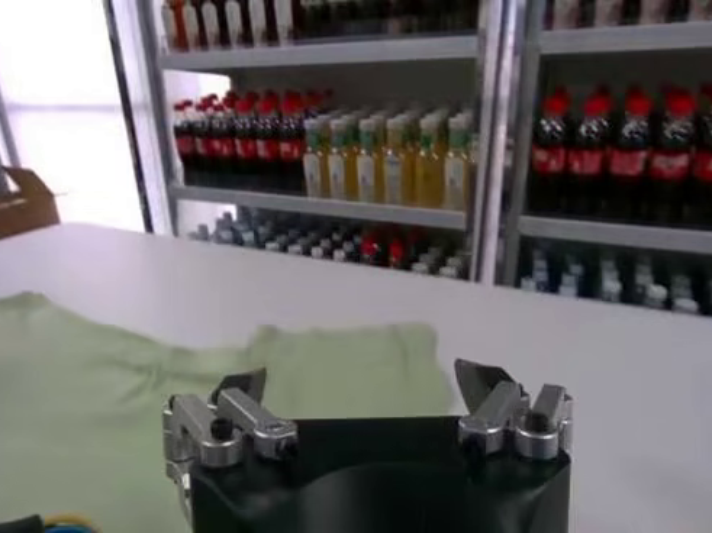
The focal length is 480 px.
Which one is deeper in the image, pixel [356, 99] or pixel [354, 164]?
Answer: Pixel [356, 99]
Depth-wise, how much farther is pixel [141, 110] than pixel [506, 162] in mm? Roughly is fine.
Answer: 1317 mm
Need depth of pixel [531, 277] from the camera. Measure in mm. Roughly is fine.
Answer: 1103 mm
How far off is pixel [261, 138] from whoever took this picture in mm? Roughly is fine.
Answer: 1248 mm
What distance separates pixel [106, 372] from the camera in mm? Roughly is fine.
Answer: 417 mm
